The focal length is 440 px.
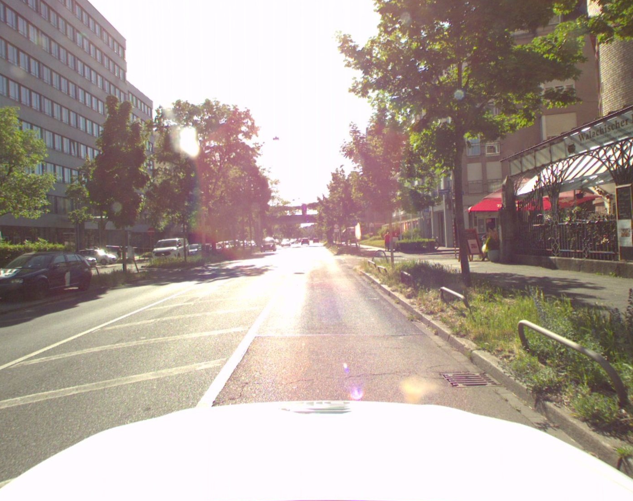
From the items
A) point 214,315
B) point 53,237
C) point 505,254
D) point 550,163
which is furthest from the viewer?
point 53,237

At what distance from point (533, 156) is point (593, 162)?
1704 millimetres

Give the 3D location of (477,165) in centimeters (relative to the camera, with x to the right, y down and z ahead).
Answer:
(1208, -635, 3305)

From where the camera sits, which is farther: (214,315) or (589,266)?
(589,266)

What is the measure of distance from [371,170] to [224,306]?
7.51 meters

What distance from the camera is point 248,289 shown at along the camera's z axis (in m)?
13.5

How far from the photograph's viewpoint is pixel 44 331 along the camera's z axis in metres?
8.48

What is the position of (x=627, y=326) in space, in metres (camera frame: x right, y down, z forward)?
(3.07, 0.74, 4.42)

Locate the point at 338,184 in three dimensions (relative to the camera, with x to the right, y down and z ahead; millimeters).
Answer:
(1989, -6037, 40310)

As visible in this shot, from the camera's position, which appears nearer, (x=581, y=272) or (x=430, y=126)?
(x=430, y=126)

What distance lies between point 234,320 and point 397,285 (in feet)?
16.5

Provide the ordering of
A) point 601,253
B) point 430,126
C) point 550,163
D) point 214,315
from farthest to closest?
point 550,163, point 601,253, point 430,126, point 214,315

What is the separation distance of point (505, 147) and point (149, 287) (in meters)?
27.3

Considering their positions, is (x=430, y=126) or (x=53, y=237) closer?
(x=430, y=126)

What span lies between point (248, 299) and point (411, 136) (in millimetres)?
5536

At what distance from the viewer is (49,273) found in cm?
1379

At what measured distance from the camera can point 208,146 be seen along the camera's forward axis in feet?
122

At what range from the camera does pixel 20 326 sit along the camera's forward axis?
9198 mm

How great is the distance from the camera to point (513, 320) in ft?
20.4

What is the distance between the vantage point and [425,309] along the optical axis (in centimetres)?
839

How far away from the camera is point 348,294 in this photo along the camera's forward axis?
38.5ft

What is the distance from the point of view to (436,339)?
662cm

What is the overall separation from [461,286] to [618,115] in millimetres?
5412
